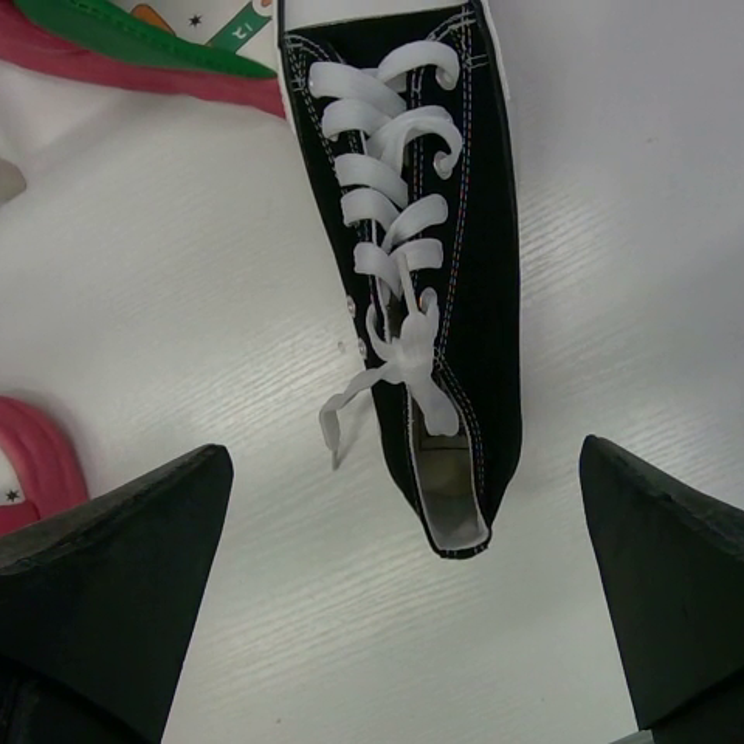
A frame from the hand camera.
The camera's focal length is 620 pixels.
Prompt: What's the distance between the gripper's fingertips and the red flip-flop @ 3,471? Report lengths in centimeters. Answer in JSON.
Response: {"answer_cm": 25.0}

